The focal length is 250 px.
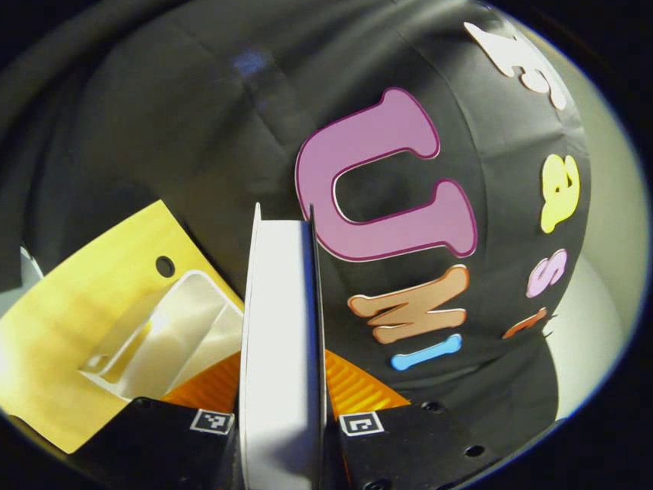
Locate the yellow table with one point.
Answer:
(59, 334)

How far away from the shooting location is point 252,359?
0.09 m

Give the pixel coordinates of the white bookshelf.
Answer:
(165, 334)

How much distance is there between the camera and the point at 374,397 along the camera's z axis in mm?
83

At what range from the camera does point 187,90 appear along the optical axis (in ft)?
0.81

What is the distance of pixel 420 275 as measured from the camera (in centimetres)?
49.2

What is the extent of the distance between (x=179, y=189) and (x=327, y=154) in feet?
0.92

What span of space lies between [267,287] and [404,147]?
341 mm

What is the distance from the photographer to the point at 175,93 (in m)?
0.24

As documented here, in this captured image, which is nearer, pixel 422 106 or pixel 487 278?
pixel 422 106

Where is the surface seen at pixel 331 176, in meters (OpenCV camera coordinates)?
(0.010, -0.123, 0.375)

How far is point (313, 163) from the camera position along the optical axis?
365 millimetres

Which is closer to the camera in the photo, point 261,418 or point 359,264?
point 261,418

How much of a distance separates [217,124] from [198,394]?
0.40m

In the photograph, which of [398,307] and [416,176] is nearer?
[416,176]

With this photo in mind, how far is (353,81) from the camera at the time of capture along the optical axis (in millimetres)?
286

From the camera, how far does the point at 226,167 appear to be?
1.206 ft

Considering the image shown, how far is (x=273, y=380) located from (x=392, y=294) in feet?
1.53

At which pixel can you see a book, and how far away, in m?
(279, 312), 0.109 m

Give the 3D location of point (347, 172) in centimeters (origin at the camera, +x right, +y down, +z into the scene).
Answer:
(3.7, -13.0, 37.0)
